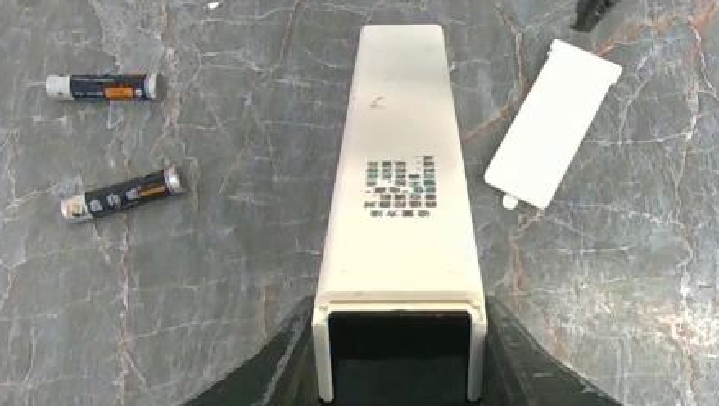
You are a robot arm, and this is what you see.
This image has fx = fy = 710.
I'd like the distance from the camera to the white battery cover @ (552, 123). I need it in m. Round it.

0.24 m

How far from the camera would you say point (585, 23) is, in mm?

167 mm

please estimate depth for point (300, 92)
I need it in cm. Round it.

26 cm

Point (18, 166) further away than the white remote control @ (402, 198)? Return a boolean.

True

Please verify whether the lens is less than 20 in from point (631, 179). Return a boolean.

True

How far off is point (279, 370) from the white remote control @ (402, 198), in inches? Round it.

2 in

